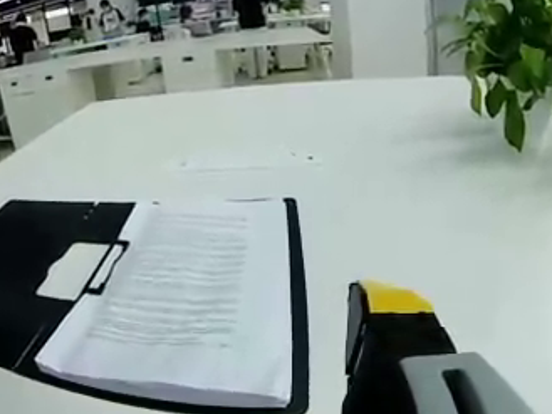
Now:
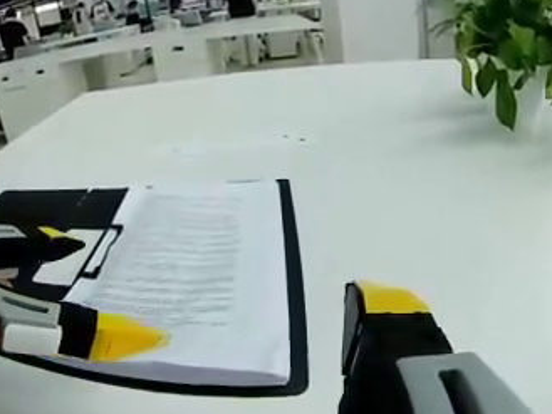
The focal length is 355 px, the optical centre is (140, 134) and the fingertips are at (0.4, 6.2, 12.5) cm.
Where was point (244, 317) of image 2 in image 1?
[247, 339]
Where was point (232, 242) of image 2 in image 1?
[237, 262]
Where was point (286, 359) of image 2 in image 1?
[287, 382]
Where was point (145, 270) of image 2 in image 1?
[150, 289]
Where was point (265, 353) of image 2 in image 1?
[267, 376]
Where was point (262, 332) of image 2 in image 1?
[264, 355]
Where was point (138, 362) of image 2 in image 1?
[141, 381]
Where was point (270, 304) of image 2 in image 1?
[274, 326]
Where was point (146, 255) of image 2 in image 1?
[152, 273]
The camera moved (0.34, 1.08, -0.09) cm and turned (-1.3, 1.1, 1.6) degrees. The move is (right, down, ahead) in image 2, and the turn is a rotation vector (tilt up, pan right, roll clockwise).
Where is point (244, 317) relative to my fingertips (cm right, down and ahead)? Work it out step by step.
In image 1: (247, 339)
Lens distortion: too large to triangulate
Estimated depth ≈ 25.6 cm
Right of the camera ≈ 8.6 cm
Down from the camera ≈ 15.1 cm
Offset = (right, down, depth) - fingertips = (8.6, 15.1, 25.6) - (0.4, 6.2, 12.5) = (8.2, 8.9, 13.1) cm
If I closed now, would that point be between the fingertips? no
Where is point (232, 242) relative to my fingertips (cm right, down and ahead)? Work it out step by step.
In image 1: (237, 262)
Lens distortion: too large to triangulate
Estimated depth ≈ 35.7 cm
Right of the camera ≈ 9.8 cm
Down from the camera ≈ 11.5 cm
Offset = (right, down, depth) - fingertips = (9.8, 11.5, 35.7) - (0.4, 6.2, 12.5) = (9.4, 5.3, 23.2) cm
If I closed now, would that point be between the fingertips? no
